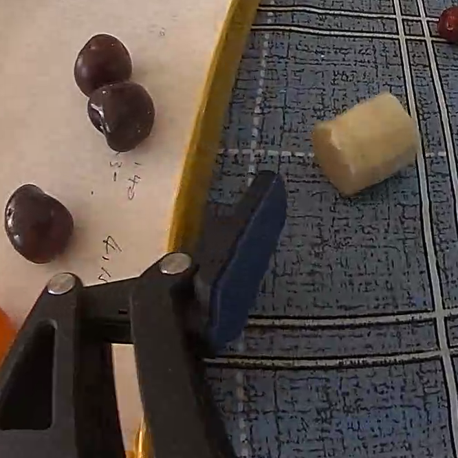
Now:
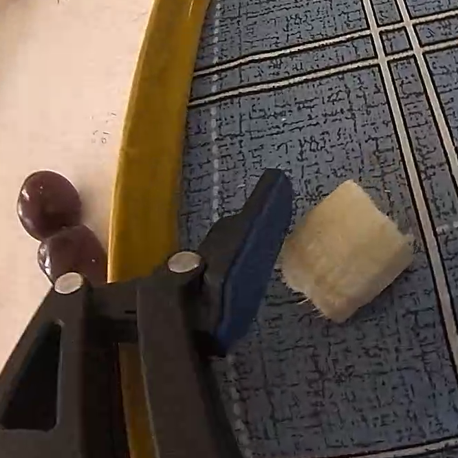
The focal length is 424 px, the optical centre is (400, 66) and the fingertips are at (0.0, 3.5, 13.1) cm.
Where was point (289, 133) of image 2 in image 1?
[326, 66]
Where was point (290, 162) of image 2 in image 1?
[324, 84]
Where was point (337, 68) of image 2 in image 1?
[368, 33]
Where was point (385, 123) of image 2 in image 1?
[398, 77]
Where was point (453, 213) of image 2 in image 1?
[439, 145]
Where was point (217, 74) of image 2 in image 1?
[273, 12]
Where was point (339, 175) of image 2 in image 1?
[360, 101]
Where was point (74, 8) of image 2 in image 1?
out of view
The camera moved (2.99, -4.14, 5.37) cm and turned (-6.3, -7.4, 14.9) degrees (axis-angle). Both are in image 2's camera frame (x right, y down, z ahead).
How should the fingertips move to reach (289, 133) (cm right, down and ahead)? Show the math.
Match in image 1: (326, 66)
Lens distortion: small
Without the rotation = (326, 66) rotated by (6.3, 7.4, -14.9) degrees = (377, 32)
Disparity in y = 32 - 133 = -101 px
Pixels from centre = 32 - 66 = -34 px
Depth = (focal length * move down - pixels from centre * move ahead) / disparity = (424 * (-4.14) - (-34) * 5.37) / (-101) = (-1755.36 - (-182.58)) / (-101) = -1572.78 / (-101) = 15.6 cm
Right of the camera ~ -4.2 cm
Down from the camera ~ 2.6 cm
Offset = (right, down, depth) - fingertips = (-4.2, 2.6, 15.6) - (0.0, 3.5, 13.1) = (-4.2, -0.9, 2.5) cm
If I closed now, would that point be between the fingertips? no
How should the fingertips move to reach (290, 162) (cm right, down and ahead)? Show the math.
Match in image 1: (324, 84)
Lens distortion: small
Without the rotation = (324, 84) rotated by (6.3, 7.4, -14.9) degrees = (380, 50)
Disparity in y = 50 - 162 = -112 px
Pixels from centre = 50 - 66 = -16 px
Depth = (focal length * move down - pixels from centre * move ahead) / disparity = (424 * (-4.14) - (-16) * 5.37) / (-112) = (-1755.36 - (-85.92)) / (-112) = -1669.44 / (-112) = 14.9 cm
Right of the camera ~ -4.0 cm
Down from the camera ~ 3.5 cm
Offset = (right, down, depth) - fingertips = (-4.0, 3.5, 14.9) - (0.0, 3.5, 13.1) = (-4.0, 0.0, 1.8) cm
If I closed now, would that point be between the fingertips? no
